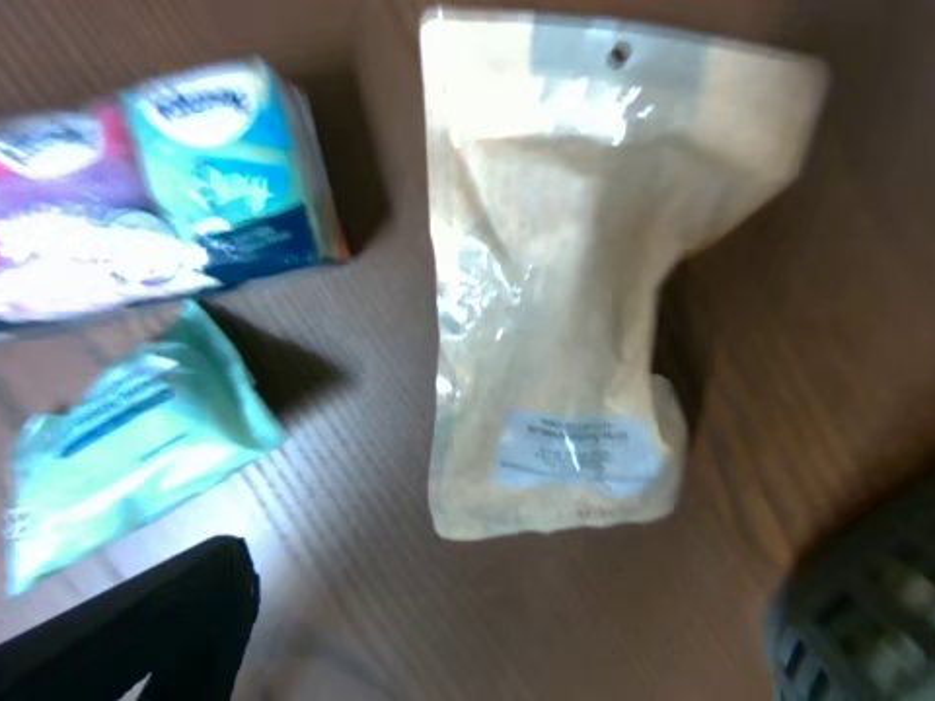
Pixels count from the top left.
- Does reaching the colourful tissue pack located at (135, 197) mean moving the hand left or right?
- Left.
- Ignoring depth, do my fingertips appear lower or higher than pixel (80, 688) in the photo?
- Higher.
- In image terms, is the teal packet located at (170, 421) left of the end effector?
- Yes.
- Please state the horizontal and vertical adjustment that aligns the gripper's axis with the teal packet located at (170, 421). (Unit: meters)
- Left 0.142 meters, down 0.054 meters.
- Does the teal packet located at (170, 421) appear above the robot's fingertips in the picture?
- Yes.
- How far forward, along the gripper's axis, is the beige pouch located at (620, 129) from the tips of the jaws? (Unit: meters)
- 0.203 meters.
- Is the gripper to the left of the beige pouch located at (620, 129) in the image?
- Yes.
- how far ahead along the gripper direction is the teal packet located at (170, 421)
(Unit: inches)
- 5.0 inches.
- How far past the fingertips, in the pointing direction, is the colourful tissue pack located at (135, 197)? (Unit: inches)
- 5.7 inches.
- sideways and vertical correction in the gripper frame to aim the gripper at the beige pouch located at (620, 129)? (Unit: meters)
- Right 0.028 meters, up 0.040 meters.
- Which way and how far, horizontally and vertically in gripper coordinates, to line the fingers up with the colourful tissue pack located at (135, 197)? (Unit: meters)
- Left 0.144 meters, up 0.025 meters.
